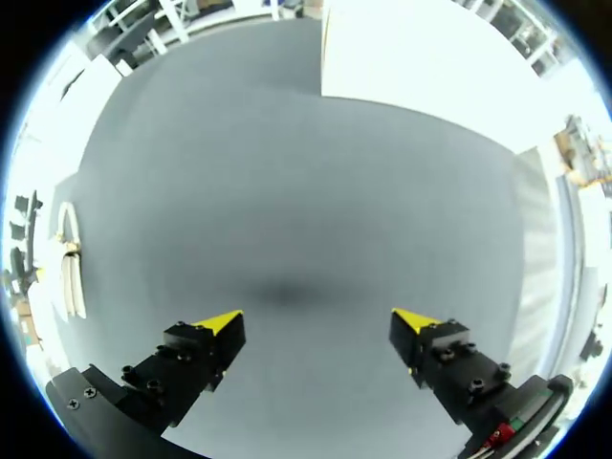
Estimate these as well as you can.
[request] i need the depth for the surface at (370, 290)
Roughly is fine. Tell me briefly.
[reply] 7 inches, roughly.
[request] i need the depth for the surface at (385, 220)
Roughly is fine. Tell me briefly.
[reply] 8 inches, roughly.
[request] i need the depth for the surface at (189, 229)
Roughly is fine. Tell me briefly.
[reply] 7 inches, roughly.
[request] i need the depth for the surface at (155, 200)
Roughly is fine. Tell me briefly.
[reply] 7 inches, roughly.
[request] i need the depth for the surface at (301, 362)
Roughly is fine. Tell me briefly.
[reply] 7 inches, roughly.
